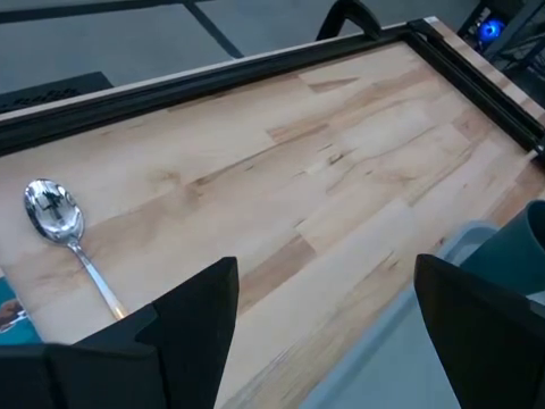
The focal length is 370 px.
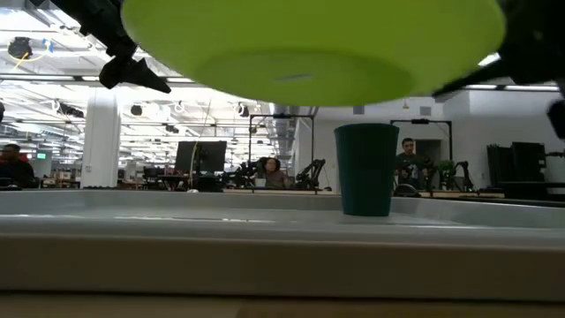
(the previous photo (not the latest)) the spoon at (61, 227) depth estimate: 0.287 m.
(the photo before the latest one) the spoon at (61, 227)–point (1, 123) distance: 0.118 m.
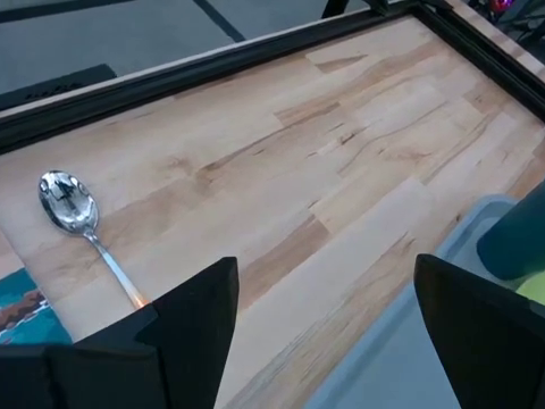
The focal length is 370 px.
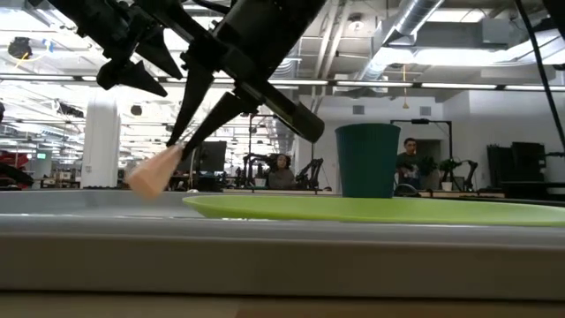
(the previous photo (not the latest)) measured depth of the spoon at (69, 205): 0.286 m.
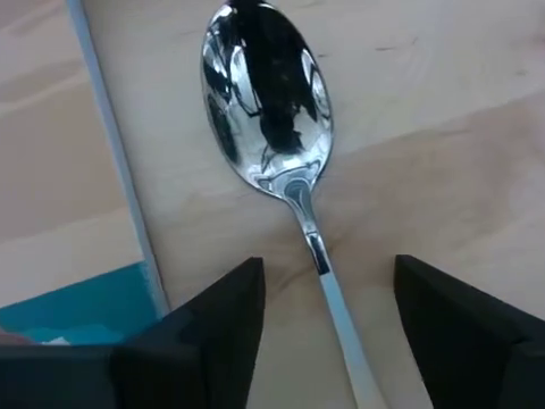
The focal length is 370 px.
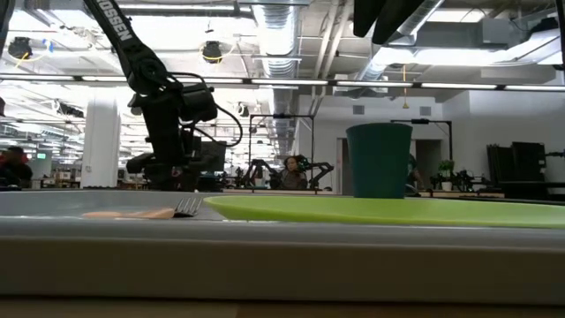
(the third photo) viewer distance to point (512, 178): 0.479 m.
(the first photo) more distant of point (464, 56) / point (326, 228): Point (464, 56).
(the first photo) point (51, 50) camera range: 1.555 m.
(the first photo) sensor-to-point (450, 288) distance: 0.084 m.
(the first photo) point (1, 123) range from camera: 0.325 m.
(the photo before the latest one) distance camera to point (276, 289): 0.109 m.
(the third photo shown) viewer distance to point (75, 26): 1.649 m.
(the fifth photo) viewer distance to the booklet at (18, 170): 0.111 m.
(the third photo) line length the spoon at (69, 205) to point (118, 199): 0.043 m.
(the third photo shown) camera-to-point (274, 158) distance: 0.390 m.
